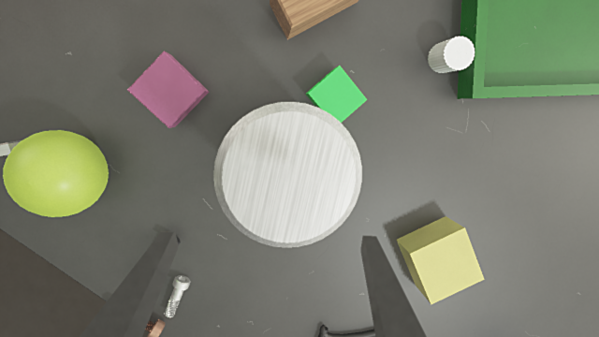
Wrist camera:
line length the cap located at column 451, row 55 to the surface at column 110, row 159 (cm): 25.8
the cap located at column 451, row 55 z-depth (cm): 24.8
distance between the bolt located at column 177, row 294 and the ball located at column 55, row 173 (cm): 12.6
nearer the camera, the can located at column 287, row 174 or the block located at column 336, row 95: can
